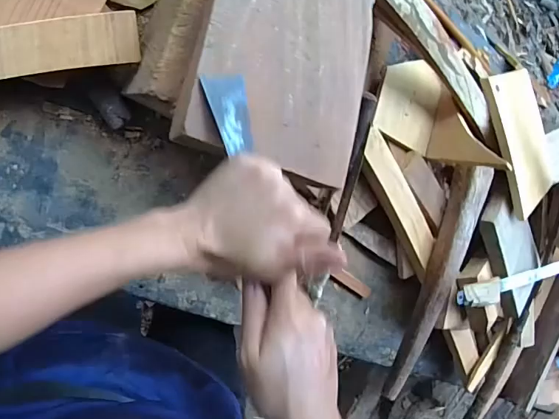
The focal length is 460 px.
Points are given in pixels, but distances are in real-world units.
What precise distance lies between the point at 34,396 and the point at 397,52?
0.692 meters

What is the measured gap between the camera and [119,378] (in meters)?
0.339

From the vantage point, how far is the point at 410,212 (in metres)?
0.685

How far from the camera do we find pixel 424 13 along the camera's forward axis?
0.516 m

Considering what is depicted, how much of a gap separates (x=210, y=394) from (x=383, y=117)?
0.461 metres

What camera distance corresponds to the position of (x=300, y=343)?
315mm

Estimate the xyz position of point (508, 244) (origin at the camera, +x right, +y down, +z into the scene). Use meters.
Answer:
(0.411, 0.047, 0.731)

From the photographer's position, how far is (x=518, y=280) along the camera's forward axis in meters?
0.733

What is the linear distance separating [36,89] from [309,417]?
0.486m

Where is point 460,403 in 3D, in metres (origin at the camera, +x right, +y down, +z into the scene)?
(0.936, 0.889, 1.954)

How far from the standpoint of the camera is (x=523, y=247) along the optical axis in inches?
30.84

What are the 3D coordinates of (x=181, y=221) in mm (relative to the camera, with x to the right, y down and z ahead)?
(-71, 8, 325)

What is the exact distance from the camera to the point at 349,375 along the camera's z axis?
153.7 centimetres

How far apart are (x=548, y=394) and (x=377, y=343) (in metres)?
0.601

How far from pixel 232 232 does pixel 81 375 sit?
0.175 m

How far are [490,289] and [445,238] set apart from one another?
11.2 cm

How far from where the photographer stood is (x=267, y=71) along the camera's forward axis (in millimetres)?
392

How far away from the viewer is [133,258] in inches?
11.60
